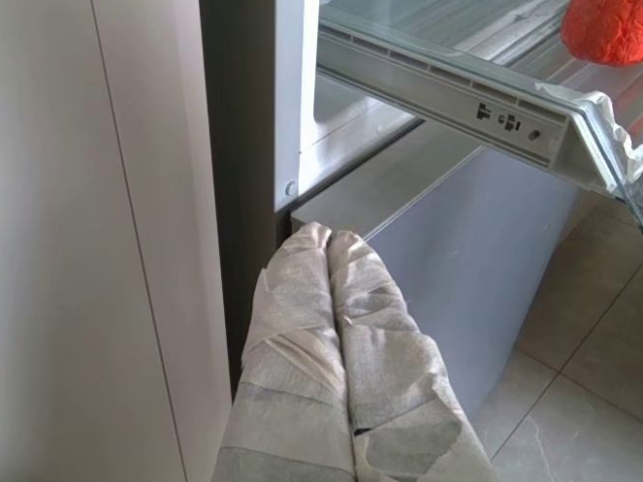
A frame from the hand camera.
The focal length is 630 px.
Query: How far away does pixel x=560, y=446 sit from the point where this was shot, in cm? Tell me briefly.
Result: Pixel x=560, y=446 is at a depth of 120.6cm.
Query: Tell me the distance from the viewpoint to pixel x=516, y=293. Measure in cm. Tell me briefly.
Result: The z-distance from the camera to pixel x=516, y=293 is 95.0cm.
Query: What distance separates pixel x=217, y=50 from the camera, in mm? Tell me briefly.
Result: Measured from the camera, pixel x=217, y=50 is 375mm away.
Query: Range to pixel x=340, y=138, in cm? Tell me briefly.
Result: The distance from the camera to pixel x=340, y=138 is 47.1cm.
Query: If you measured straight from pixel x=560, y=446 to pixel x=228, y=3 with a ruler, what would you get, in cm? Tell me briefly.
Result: Taking depth into account, pixel x=560, y=446 and pixel x=228, y=3 are 111.4cm apart.
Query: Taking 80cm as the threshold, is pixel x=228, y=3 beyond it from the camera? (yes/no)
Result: no
